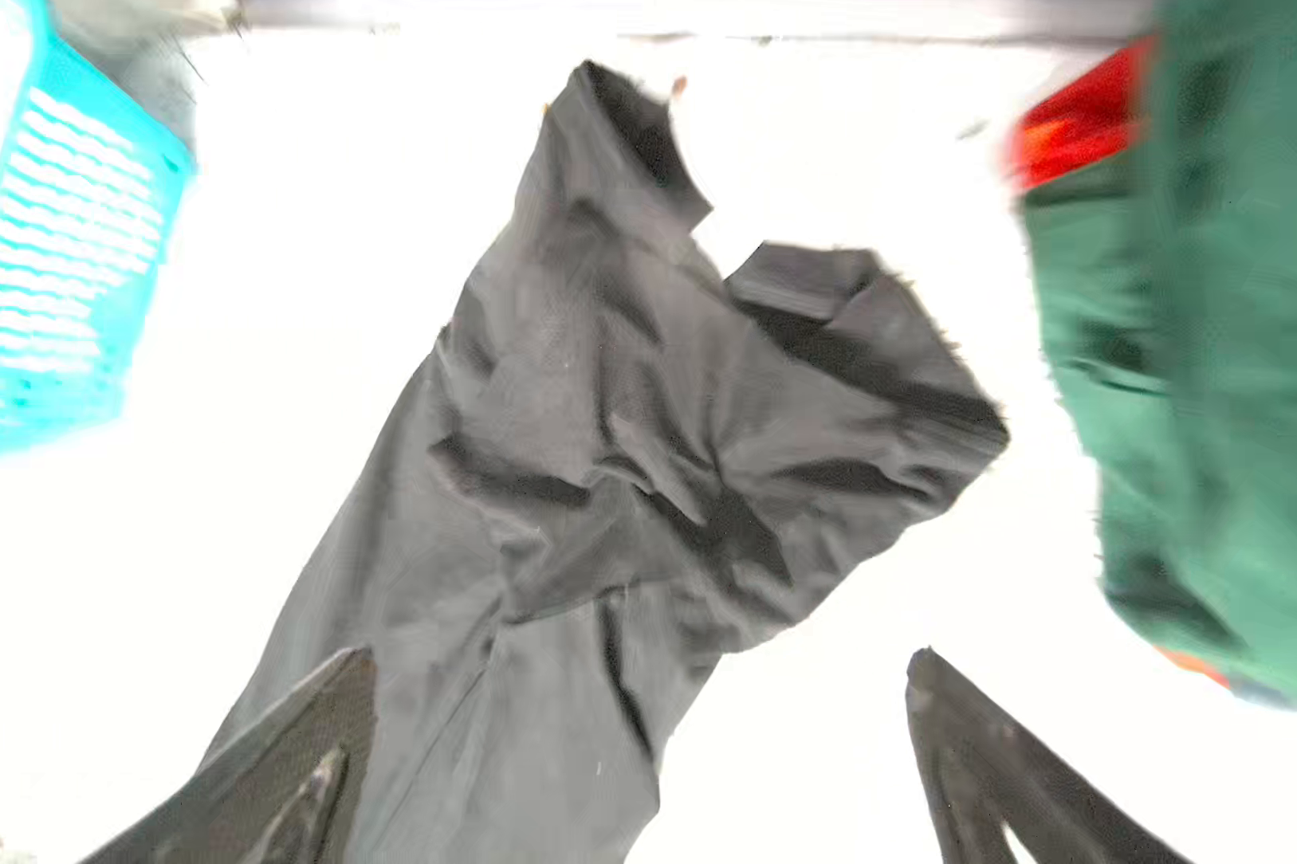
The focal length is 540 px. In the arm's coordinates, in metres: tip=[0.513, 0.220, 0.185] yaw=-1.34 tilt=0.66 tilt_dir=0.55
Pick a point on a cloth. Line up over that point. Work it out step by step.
Cloth: at (1234, 251)
Where the gripper would land: (719, 547)
Error right in the image ~ 0.167 m
Error up in the image ~ 0.095 m
Image right, in the arm's axes = (cos(yaw), sin(yaw)) = (cos(-1.34), sin(-1.34)) = (0.229, -0.973)
Image up, in the arm's axes = (-sin(yaw), cos(yaw)) = (0.973, 0.229)
Move = error right * image right + error up * image up = 0.167 * (0.229, -0.973) + 0.095 * (0.973, 0.229) = (0.131, -0.141) m
New position = tip + move = (0.513, 0.220) + (0.131, -0.141) = (0.644, 0.079) m
Length of the move = sqrt(0.131**2 + (-0.141)**2) = 0.192 m
Already lined up (within 0.02 m)? 0.192 >= 0.02, so no
